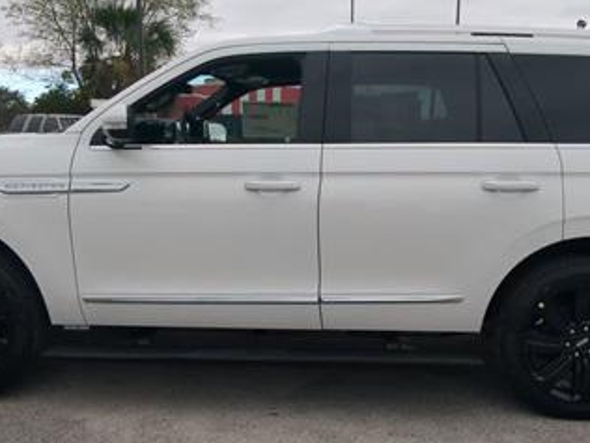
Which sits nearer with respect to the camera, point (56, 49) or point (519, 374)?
point (519, 374)

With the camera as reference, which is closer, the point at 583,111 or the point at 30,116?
the point at 583,111

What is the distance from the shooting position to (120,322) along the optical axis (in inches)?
161

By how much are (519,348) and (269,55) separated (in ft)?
6.74

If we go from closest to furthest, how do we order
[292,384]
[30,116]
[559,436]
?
[559,436] < [292,384] < [30,116]

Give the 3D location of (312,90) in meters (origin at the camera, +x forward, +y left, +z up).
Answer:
(4.01, -0.10, 0.69)

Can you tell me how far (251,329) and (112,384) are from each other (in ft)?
3.52

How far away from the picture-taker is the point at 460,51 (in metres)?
4.00

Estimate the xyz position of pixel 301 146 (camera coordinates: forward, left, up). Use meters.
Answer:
(3.94, -0.04, 0.39)

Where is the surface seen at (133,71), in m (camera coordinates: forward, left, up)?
(29.98, 6.32, 5.85)

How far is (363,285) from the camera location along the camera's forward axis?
392 centimetres

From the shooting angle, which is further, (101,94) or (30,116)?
(101,94)

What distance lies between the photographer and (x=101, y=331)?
166 inches

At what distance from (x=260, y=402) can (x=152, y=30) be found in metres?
29.1

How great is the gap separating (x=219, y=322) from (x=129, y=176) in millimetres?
898

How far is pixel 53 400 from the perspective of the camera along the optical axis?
4.24 meters

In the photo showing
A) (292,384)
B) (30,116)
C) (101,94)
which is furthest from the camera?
(101,94)

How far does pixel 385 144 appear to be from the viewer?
3.90m

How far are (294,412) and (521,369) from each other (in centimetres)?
124

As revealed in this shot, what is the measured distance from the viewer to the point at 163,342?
425cm

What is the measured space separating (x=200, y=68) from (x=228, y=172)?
65 cm

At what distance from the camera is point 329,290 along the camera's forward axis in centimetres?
393

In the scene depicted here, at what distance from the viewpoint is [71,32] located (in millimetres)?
36175
